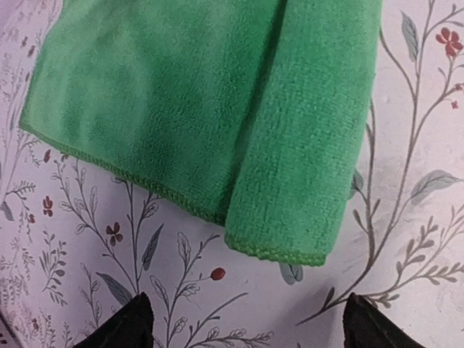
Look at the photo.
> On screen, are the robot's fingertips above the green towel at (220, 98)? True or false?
false
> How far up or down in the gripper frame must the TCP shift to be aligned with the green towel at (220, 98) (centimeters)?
up 6.8 cm
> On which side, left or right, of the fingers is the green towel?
left
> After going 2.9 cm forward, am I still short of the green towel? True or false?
true
